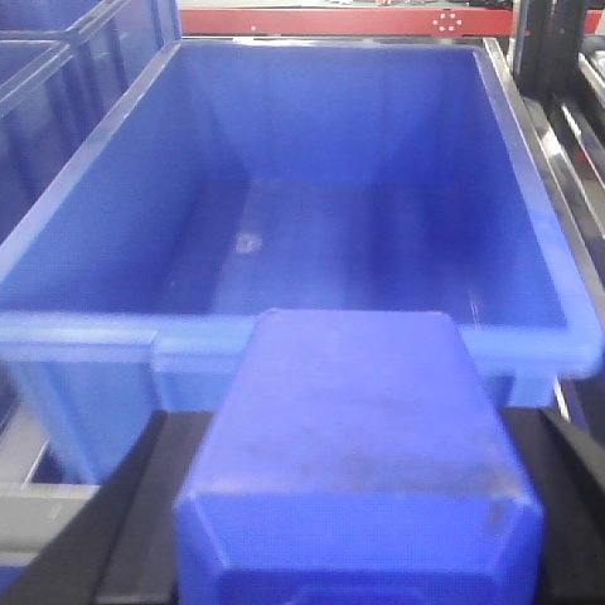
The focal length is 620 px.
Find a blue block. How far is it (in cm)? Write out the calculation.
Position in the image: (359, 441)
Edges: (195, 457), (517, 457)
Size in the image = 517 - 195 = 322 px
Real size ~ 3.8 cm
Distance from the camera = focal length * real size / size in the image = 620 * 3.8 / 322 = 7.3 cm
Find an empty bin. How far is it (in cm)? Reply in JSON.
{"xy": [25, 316], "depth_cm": 34.5}
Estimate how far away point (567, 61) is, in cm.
91.0
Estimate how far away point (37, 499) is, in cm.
42.8
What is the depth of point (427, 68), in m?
0.691
